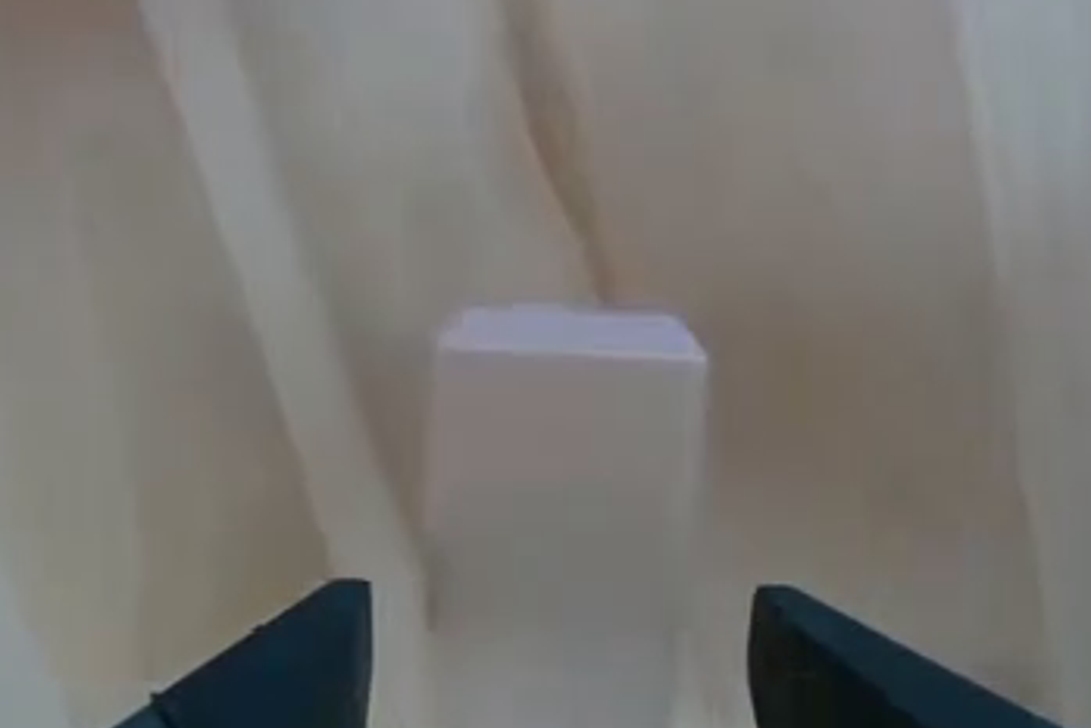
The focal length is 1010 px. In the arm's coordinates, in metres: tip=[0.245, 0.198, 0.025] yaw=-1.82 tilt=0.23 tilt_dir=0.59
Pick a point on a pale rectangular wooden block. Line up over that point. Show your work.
Pale rectangular wooden block: at (564, 551)
Going straight down, the gripper lands at: (574, 589)
Offset right in the picture ≈ -0.002 m
Offset up in the picture ≈ 0.005 m
Picture right, in the arm's axes = (cos(yaw), sin(yaw)) = (cos(-1.82), sin(-1.82)) = (-0.247, -0.969)
Picture up, in the arm's axes = (-sin(yaw), cos(yaw)) = (0.969, -0.247)
Move = offset right × picture right + offset up × picture up = -0.002 × (-0.247, -0.969) + 0.005 × (0.969, -0.247) = (0.005, 0.001) m
Goal = tip + move = (0.245, 0.198) + (0.005, 0.001) = (0.250, 0.199) m
Length of the move = √(0.005² + 0.001²) = 0.005 m
Already lined up (within 0.02 m)? 0.005 < 0.02, so yes
